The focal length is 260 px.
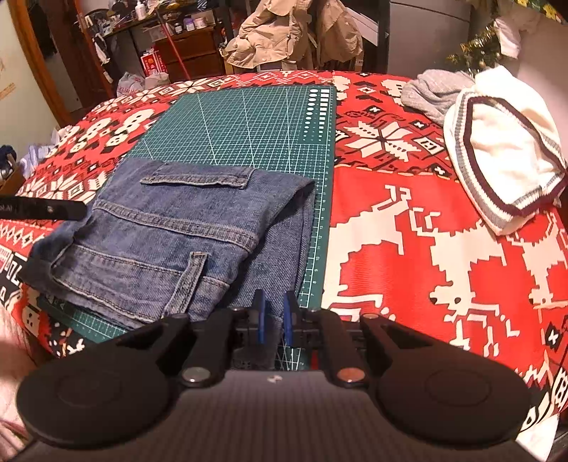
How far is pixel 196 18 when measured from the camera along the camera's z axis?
56.64 inches

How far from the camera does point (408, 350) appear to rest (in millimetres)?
61

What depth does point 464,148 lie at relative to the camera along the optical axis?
0.864 feet

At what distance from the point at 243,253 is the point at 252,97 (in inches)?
13.89

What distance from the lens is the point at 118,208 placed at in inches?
9.78

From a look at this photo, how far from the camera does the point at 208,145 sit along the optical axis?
0.34 metres

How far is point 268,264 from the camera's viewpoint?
210 mm

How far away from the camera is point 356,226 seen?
0.24 meters

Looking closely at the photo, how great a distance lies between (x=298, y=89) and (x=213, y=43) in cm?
170.6

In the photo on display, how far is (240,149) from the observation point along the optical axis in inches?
13.12

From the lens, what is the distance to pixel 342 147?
1.040 ft

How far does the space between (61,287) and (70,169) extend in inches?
11.79

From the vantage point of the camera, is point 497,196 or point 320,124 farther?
point 320,124

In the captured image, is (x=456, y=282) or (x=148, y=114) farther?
(x=148, y=114)

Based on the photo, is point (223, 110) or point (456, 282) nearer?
point (456, 282)

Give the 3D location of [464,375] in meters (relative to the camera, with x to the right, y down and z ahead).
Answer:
(0.046, 0.034, 0.046)

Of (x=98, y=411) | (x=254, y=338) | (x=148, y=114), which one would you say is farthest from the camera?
(x=148, y=114)

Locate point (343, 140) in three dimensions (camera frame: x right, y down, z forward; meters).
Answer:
(0.087, -0.127, 0.328)

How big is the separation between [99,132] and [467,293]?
66.4cm

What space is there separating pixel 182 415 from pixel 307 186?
0.24 metres

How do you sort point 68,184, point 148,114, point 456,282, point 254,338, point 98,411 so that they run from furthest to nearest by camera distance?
1. point 148,114
2. point 68,184
3. point 456,282
4. point 254,338
5. point 98,411

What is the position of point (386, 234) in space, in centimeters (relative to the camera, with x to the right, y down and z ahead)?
(10.0, -0.2, 23.0)
